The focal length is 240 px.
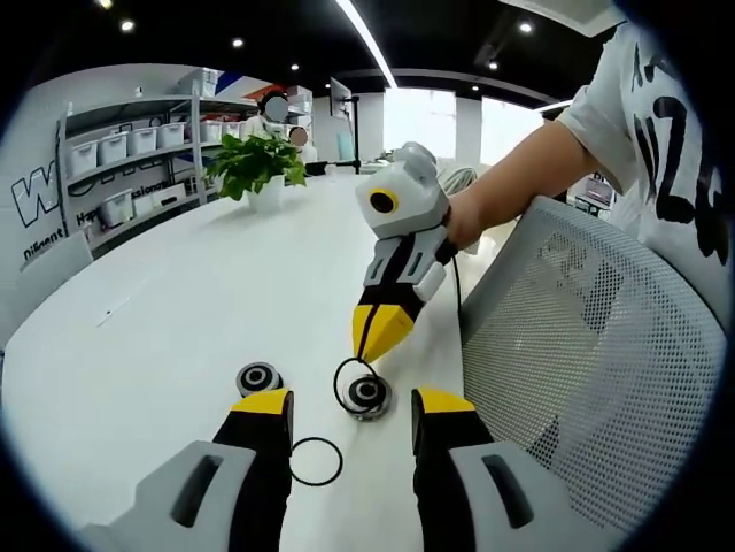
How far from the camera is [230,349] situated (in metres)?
0.245

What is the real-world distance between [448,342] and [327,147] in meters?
5.512

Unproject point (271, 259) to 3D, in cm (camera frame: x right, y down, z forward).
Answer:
(-17.7, -4.1, 45.2)

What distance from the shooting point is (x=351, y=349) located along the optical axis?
25.5cm

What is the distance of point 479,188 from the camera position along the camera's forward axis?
257 millimetres

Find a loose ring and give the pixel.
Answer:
(314, 462)

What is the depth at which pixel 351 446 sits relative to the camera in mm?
160

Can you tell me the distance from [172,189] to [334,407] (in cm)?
268.8

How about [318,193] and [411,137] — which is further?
[411,137]

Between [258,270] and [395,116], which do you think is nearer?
[258,270]

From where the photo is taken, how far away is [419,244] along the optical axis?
21.3 cm

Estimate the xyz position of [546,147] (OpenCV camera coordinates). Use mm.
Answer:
(230, -166, 204)

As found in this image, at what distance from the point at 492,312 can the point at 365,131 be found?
5.644m

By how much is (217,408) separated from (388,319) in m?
0.180

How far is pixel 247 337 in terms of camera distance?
265 mm

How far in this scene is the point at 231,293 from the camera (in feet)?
1.131

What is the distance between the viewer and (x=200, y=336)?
25.8cm

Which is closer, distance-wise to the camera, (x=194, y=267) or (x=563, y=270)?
(x=563, y=270)
